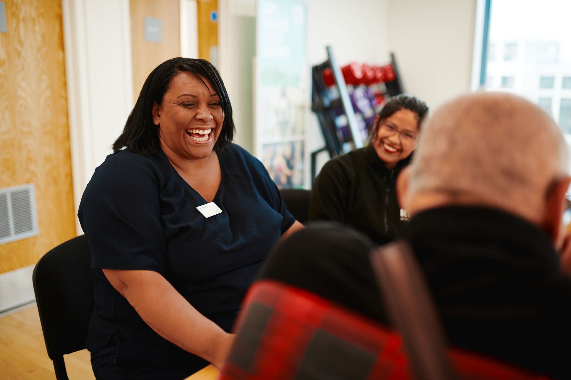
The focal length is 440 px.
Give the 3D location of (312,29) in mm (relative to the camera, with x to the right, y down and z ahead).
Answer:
(281, -1647, 4484)

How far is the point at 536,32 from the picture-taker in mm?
4742

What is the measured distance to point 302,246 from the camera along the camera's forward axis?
57 centimetres

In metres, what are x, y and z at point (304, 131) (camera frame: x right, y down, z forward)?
(0.19, -0.59, 4.38)

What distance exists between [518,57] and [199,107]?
15.3 ft

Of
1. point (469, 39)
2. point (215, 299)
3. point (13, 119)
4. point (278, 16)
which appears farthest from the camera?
point (469, 39)

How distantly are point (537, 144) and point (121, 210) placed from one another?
96 centimetres

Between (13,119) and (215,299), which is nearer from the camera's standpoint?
(215,299)

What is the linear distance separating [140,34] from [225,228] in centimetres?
233

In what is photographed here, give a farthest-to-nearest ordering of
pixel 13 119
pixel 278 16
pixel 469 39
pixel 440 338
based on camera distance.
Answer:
pixel 469 39
pixel 278 16
pixel 13 119
pixel 440 338

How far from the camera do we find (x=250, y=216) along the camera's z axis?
1.40m

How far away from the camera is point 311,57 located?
4.54 metres

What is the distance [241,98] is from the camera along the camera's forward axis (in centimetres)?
387

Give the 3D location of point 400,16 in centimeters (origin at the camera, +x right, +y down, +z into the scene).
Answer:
(144, -217, 549)

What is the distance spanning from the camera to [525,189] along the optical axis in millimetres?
506

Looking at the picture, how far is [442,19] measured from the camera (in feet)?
16.9

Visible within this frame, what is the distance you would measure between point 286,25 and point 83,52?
5.91 feet

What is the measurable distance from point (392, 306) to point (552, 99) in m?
5.26

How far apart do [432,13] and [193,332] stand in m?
5.20

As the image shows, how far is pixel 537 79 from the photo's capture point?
4812 millimetres

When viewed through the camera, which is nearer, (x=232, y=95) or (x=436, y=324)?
(x=436, y=324)

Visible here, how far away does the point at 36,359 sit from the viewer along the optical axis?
7.45ft

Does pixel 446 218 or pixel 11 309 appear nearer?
pixel 446 218
